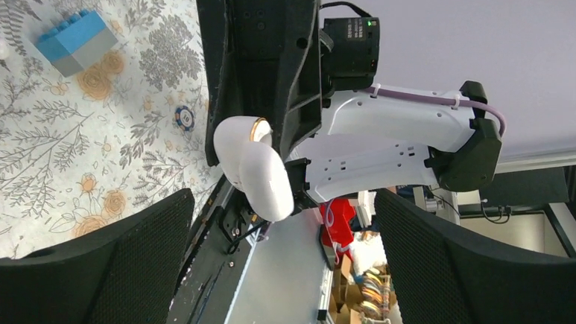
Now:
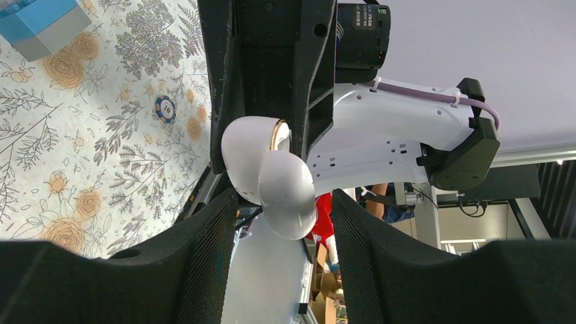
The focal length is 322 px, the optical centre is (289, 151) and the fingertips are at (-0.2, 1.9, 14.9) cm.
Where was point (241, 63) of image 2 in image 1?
[237, 74]
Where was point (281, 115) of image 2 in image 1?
[266, 115]
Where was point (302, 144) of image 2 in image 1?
[281, 138]
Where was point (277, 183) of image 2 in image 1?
[253, 169]
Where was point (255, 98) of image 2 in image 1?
[252, 105]
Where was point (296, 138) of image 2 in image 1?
[275, 133]
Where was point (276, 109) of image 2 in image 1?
[267, 113]
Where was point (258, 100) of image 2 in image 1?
[255, 107]
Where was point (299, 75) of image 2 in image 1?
[281, 81]
